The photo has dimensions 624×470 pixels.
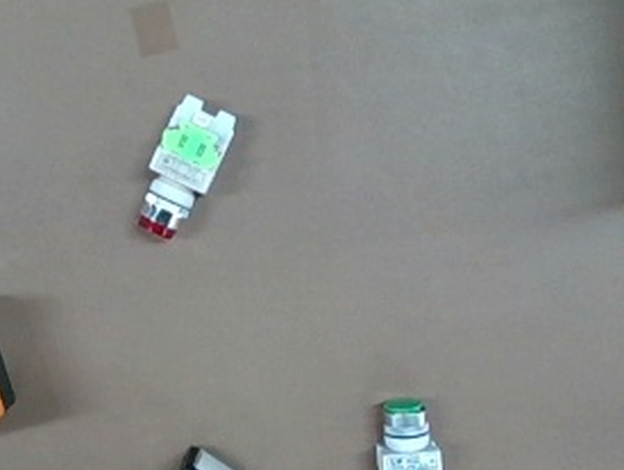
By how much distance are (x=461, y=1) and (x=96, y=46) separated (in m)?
0.219

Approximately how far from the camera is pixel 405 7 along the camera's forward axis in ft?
1.809

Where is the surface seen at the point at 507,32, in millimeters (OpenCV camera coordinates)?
(114, -118, 557)

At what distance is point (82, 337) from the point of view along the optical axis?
54.4 centimetres

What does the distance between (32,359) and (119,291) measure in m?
0.071

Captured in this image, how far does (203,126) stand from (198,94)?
0.128ft

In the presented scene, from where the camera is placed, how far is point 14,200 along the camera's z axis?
0.536m

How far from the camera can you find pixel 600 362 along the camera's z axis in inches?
22.57

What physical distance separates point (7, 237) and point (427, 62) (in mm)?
277

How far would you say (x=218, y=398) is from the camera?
554 mm

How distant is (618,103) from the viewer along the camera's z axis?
0.566 metres

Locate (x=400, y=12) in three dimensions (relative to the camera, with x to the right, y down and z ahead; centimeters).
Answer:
(5.1, -13.0, 55.1)

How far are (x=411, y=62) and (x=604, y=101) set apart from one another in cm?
11.9

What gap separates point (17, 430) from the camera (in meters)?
0.543

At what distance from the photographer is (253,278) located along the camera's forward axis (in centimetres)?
55.2

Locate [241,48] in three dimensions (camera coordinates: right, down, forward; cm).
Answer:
(-4.3, -11.0, 54.4)

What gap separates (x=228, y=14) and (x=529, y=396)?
30.2 centimetres

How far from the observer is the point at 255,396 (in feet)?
1.823
